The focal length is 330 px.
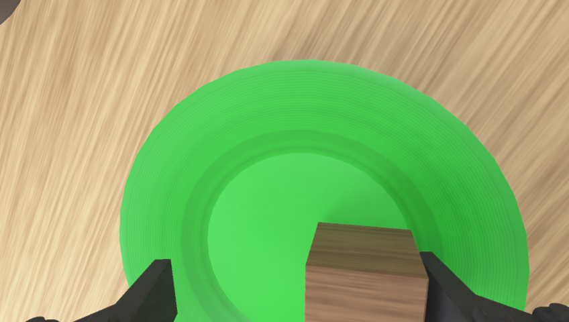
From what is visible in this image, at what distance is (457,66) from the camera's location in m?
0.108

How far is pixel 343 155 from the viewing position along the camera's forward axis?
117 mm

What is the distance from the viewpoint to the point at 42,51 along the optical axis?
140mm

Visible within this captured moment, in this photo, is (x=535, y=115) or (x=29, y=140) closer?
(x=535, y=115)

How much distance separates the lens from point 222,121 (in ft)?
0.381

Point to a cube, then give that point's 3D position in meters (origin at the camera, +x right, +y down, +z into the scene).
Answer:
(364, 276), at (0.022, 0.031, 0.090)

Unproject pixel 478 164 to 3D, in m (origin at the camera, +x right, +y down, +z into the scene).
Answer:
(0.057, 0.001, 0.098)

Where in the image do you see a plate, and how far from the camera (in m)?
(304,168), 0.123 m

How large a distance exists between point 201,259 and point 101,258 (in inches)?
2.17

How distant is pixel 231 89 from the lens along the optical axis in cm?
11.0

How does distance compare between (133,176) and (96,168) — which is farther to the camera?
(96,168)

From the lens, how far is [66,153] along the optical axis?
0.488ft

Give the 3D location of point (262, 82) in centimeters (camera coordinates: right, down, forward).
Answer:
(-0.7, -2.5, 10.7)

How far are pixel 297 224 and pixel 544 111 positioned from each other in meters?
0.090

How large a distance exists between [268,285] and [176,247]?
4.1cm

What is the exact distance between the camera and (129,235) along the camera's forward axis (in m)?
0.131

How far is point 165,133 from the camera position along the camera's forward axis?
0.388ft

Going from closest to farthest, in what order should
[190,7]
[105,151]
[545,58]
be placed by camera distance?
[545,58], [190,7], [105,151]

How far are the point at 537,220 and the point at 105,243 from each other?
175 mm
